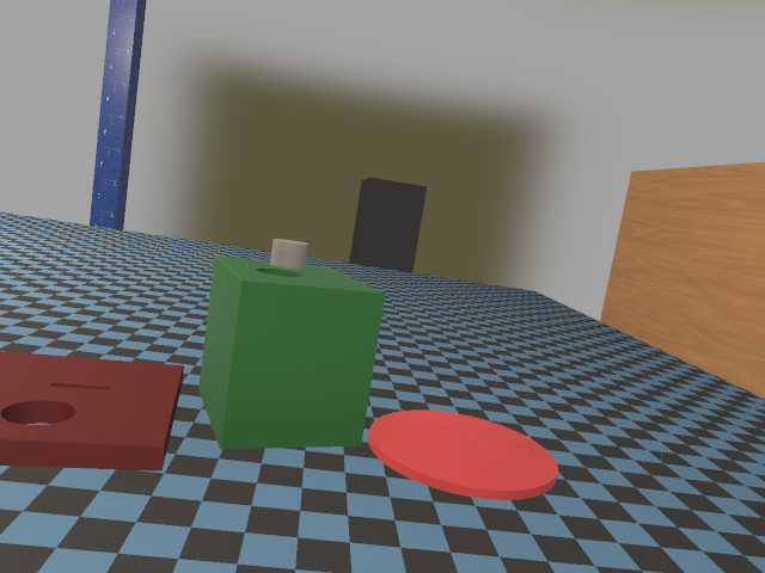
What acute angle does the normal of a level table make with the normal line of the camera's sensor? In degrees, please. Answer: 82
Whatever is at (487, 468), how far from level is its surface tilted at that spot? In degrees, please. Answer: 0
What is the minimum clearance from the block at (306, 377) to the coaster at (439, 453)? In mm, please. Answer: 4
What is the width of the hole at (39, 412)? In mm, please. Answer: 25
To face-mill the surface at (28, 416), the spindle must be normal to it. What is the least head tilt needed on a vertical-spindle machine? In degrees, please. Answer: 90
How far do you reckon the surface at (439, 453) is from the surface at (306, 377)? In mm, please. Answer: 67
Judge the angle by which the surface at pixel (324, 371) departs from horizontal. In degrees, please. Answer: 90
